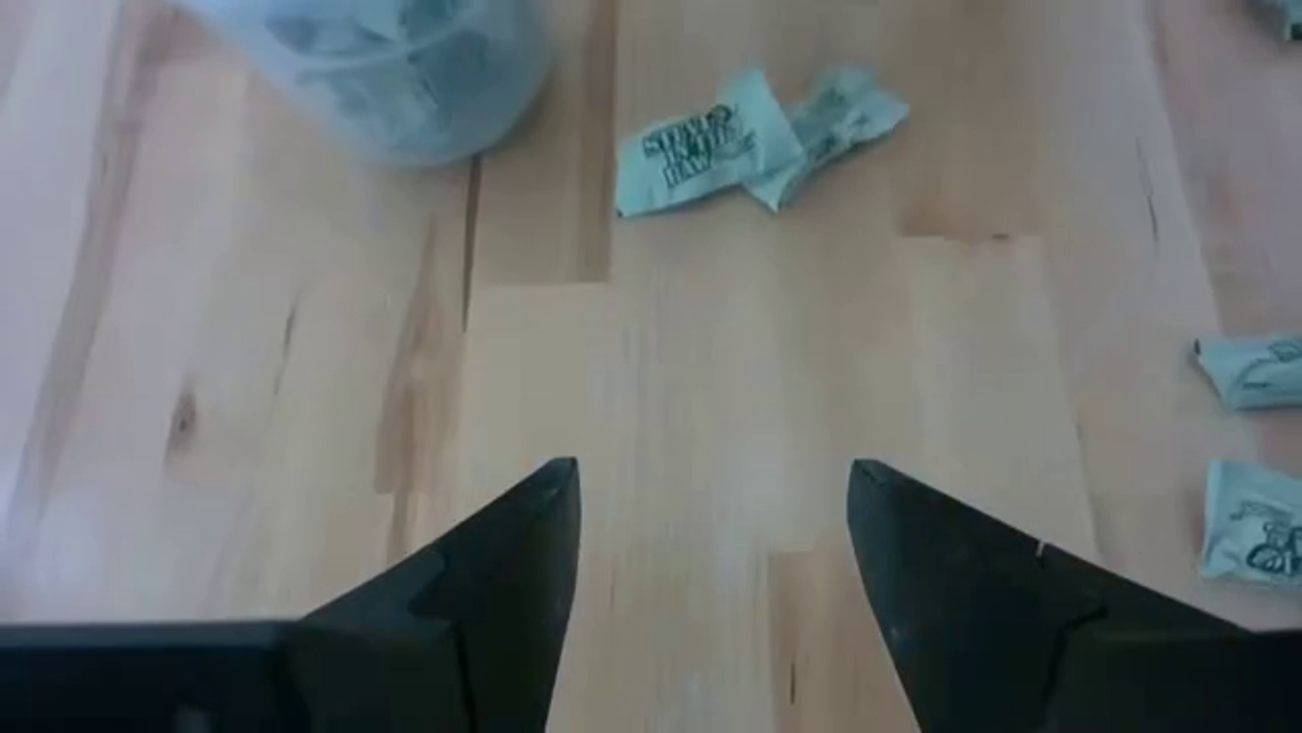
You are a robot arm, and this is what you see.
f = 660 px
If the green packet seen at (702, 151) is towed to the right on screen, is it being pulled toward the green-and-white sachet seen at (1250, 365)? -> Yes.
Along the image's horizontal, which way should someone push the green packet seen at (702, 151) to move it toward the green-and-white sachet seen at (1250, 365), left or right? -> Right.
